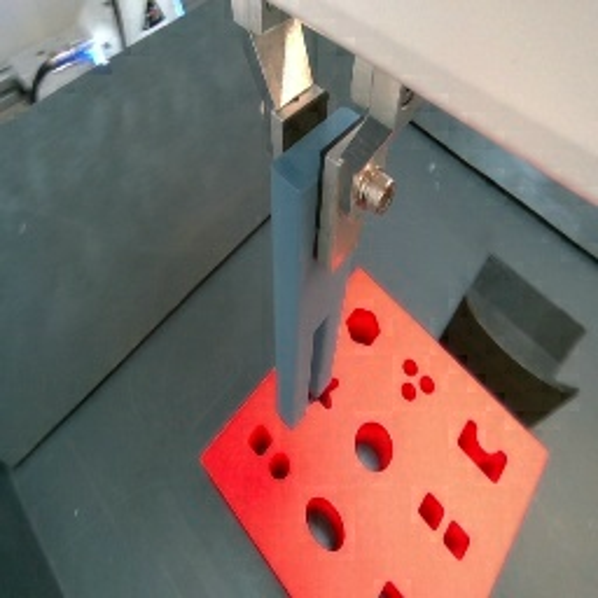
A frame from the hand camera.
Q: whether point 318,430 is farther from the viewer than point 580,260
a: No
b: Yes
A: a
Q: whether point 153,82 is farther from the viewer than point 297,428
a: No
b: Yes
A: b
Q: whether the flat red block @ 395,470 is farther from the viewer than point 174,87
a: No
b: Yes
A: a
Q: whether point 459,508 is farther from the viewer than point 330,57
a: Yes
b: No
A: b
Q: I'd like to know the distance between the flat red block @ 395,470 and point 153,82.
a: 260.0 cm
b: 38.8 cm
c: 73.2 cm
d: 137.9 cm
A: b
